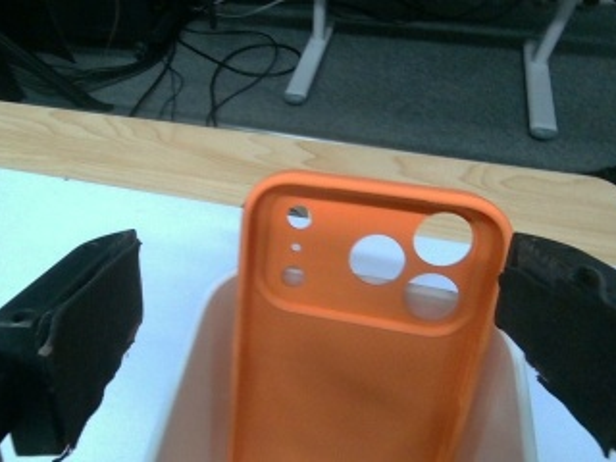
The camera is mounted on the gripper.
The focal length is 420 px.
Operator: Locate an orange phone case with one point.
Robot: (351, 366)
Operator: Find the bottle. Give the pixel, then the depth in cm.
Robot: No bottle visible.
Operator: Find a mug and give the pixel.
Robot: Not in view.
